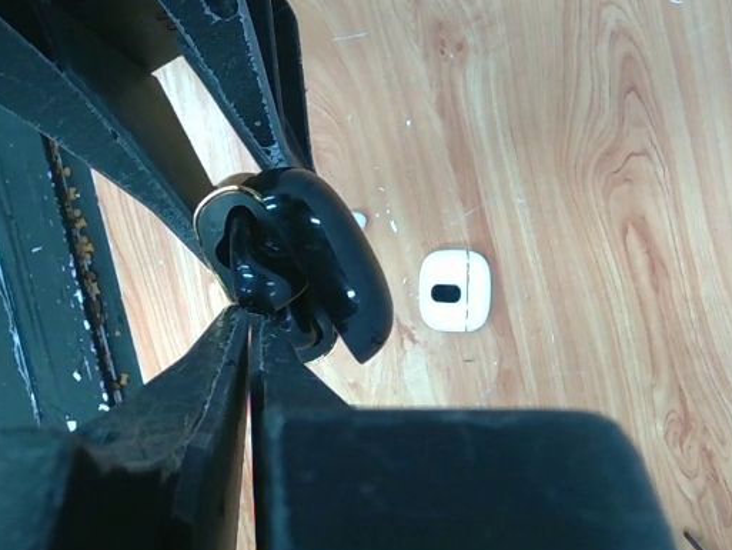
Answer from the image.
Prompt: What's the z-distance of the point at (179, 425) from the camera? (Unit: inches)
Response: 3.0

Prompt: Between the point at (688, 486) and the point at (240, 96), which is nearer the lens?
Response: point at (240, 96)

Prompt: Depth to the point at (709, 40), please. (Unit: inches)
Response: 15.8

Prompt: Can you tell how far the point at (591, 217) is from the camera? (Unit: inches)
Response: 16.6

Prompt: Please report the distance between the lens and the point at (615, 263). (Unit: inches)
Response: 16.7

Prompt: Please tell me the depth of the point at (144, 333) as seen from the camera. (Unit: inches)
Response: 17.8

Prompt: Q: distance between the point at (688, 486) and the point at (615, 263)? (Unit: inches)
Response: 6.1

